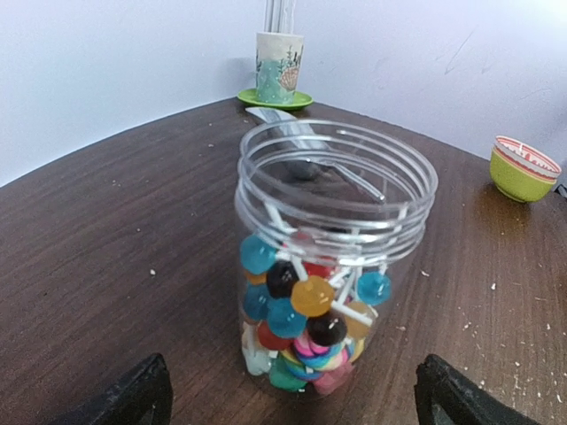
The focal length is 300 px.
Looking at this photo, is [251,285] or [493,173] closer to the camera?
[251,285]

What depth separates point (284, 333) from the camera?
0.10 metres

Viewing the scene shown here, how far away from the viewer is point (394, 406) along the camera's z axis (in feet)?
0.44

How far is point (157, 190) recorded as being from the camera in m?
0.28

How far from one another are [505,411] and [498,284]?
210 mm

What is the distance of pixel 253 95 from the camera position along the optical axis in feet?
1.86

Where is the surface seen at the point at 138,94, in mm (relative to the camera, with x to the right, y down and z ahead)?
(-254, -212, 421)

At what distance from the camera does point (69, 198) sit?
0.25 meters

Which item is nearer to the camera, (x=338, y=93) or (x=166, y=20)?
(x=166, y=20)

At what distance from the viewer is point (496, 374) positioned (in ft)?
0.48

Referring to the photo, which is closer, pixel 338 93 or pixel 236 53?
pixel 236 53

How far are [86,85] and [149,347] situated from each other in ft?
1.29

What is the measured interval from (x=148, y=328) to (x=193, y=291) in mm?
40

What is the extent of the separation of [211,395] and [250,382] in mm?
22

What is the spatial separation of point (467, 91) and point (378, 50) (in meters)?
0.20

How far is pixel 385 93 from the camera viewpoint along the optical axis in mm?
585

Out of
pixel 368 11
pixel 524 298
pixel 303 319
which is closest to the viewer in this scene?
pixel 303 319

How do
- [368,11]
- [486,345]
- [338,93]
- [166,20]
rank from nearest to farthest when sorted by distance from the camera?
1. [486,345]
2. [166,20]
3. [368,11]
4. [338,93]

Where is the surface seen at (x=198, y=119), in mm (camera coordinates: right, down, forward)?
(-154, -168, 458)

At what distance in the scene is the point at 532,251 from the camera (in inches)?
10.10

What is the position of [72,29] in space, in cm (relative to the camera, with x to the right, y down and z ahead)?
(-30.0, -26.3, 27.3)

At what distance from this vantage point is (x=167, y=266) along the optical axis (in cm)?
20.2

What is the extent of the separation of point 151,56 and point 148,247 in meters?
0.37
